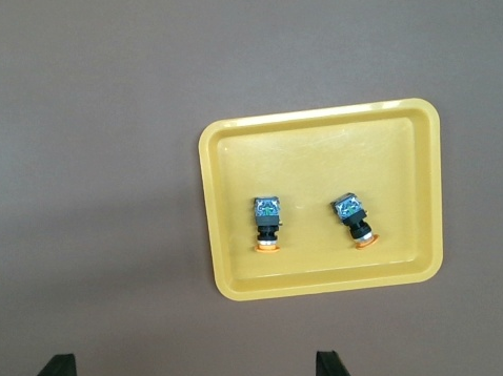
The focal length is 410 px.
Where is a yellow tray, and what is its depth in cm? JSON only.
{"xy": [376, 151], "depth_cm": 58.9}
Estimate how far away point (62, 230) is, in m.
0.617
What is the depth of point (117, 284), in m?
0.631
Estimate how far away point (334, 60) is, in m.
0.568
